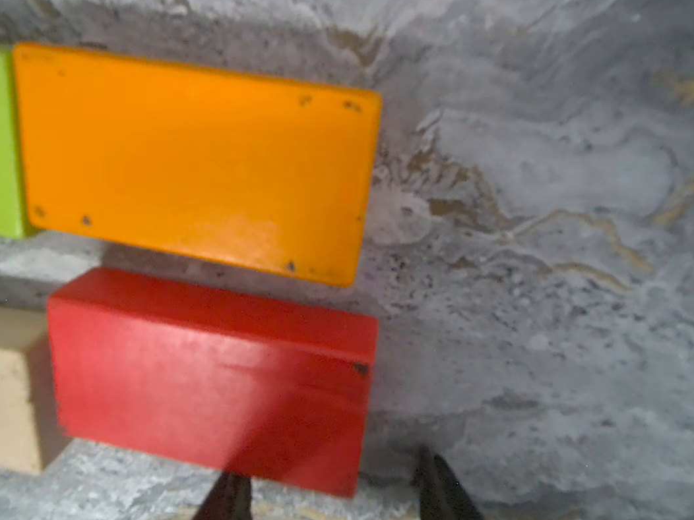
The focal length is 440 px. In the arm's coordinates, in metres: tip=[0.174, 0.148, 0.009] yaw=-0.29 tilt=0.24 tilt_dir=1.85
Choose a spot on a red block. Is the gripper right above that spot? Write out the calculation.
Red block: pixel (210, 379)
Going straight down, the gripper lands at: (343, 469)
Error right in the picture ≈ -0.023 m
Error up in the picture ≈ 0.029 m
Picture right, in the arm's axes = (cos(yaw), sin(yaw)) = (cos(-0.29), sin(-0.29)) = (0.958, -0.286)
Picture up, in the arm's axes = (-sin(yaw), cos(yaw)) = (0.286, 0.958)
Move = error right * picture right + error up * picture up = -0.023 * (0.958, -0.286) + 0.029 * (0.286, 0.958) = (-0.014, 0.034) m
Target = tip + move = (0.174, 0.148) + (-0.014, 0.034) = (0.160, 0.182) m
Distance to move = sqrt((-0.014)^2 + 0.034^2) = 0.037 m
Lined up (within 0.02 m)? 0.037 >= 0.02, so no
